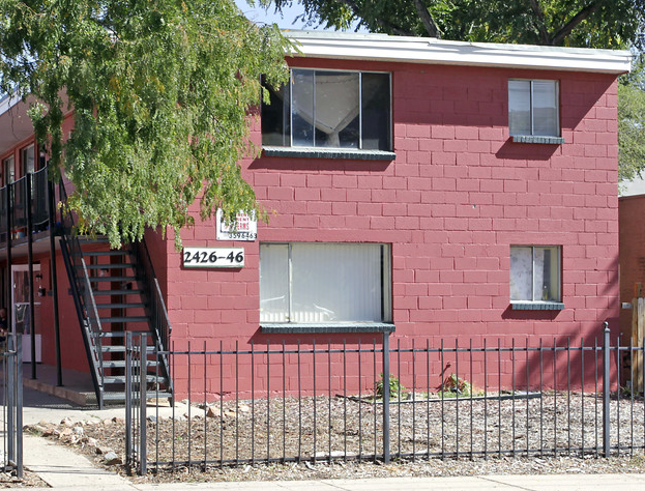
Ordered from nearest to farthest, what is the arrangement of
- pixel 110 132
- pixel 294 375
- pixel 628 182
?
pixel 110 132, pixel 294 375, pixel 628 182

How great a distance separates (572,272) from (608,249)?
87 centimetres

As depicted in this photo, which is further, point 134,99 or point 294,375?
point 294,375

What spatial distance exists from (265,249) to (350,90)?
292 cm

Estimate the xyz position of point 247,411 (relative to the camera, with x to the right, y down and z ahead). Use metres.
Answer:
(-1.05, 2.34, 16.70)

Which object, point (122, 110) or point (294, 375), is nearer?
point (122, 110)

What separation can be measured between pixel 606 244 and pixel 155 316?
309 inches

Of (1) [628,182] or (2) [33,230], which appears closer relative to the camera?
(2) [33,230]

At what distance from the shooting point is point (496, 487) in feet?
36.6

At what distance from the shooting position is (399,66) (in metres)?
19.2

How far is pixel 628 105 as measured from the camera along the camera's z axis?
132ft

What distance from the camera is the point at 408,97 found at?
19.2 m

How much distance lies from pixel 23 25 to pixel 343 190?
7720 mm

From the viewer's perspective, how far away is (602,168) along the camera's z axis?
804 inches

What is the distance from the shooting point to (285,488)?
10.9m

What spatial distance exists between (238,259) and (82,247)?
391cm

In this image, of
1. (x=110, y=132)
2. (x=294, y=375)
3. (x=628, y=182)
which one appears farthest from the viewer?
(x=628, y=182)

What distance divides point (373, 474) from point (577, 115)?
10.3m

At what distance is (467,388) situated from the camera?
19280 millimetres

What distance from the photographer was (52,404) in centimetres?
1750

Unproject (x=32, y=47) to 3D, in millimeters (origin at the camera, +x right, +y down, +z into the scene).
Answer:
(-3075, -2102, 12391)

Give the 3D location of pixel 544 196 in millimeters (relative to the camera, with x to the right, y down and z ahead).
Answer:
(3746, -834, 20024)

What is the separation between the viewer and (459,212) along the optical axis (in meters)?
19.5
